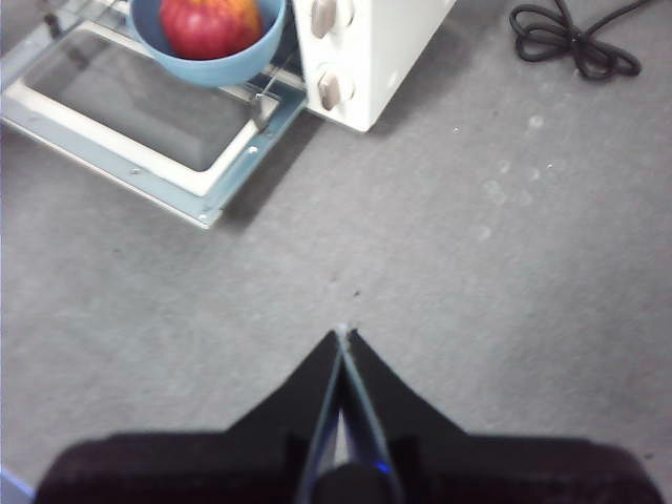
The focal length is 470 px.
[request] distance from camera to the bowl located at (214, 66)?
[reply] 13.4 in
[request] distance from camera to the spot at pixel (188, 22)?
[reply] 13.5 in
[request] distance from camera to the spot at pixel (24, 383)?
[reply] 15.0 in
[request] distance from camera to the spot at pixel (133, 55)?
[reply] 20.7 in
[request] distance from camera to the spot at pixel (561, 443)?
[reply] 2.3 in
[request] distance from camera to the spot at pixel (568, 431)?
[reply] 14.2 in
